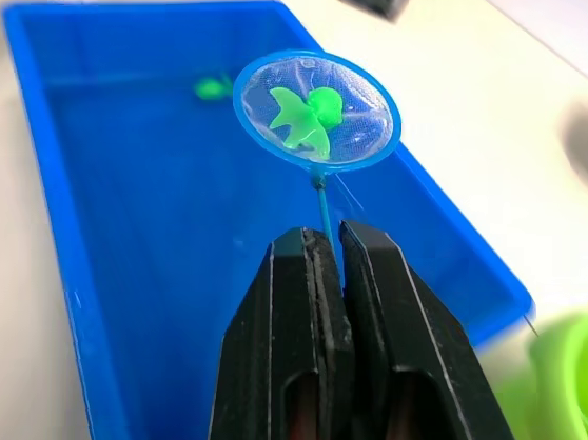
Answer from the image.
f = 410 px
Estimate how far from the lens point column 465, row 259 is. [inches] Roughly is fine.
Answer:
8in.
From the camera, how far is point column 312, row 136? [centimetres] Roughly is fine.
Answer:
16cm.
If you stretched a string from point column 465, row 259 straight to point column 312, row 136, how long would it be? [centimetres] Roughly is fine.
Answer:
11cm.
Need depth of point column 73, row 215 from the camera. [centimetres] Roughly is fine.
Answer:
16cm.
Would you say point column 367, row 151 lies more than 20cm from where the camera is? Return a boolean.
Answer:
False
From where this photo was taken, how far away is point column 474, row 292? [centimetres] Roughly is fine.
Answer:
21cm.
